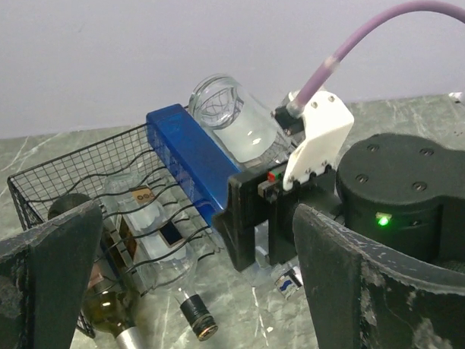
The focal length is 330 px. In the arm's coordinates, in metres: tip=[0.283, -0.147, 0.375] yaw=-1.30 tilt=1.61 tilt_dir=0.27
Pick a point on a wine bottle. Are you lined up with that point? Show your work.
Wine bottle: at (167, 274)
Where the gripper would land if lowered straight down: below the image
Gap right in the image ≈ -0.041 m
Gap up in the image ≈ 0.098 m
Image right, in the arm's axes = (cos(yaw), sin(yaw)) = (cos(-1.30), sin(-1.30)) = (0.267, -0.964)
Image up, in the arm's axes = (-sin(yaw), cos(yaw)) = (0.964, 0.267)
Move = gap right × image right + gap up × image up = -0.041 × (0.267, -0.964) + 0.098 × (0.964, 0.267) = (0.084, 0.066) m
Target = tip + move = (0.283, -0.147) + (0.084, 0.066) = (0.367, -0.081) m
Length of the move = √(0.084² + 0.066²) = 0.107 m
Lined up (within 0.02 m)? 0.107 ≥ 0.02, so no
